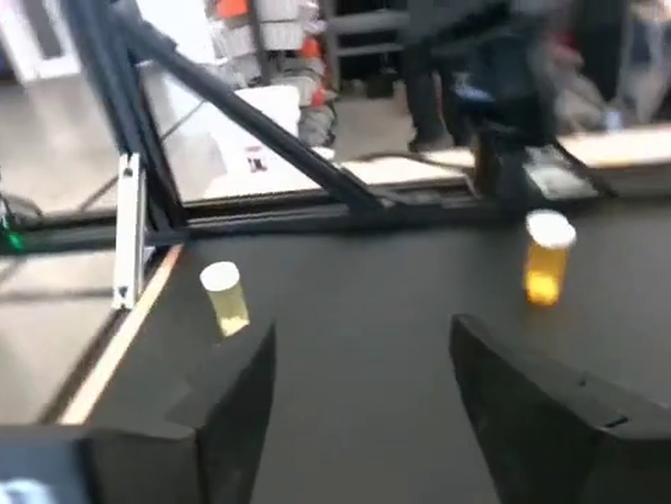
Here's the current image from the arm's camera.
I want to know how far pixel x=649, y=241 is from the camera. Roughly 0.388 metres.
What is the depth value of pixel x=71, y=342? Roughly 0.384 metres.
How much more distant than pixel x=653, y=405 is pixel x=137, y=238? Roughly 0.375 metres.
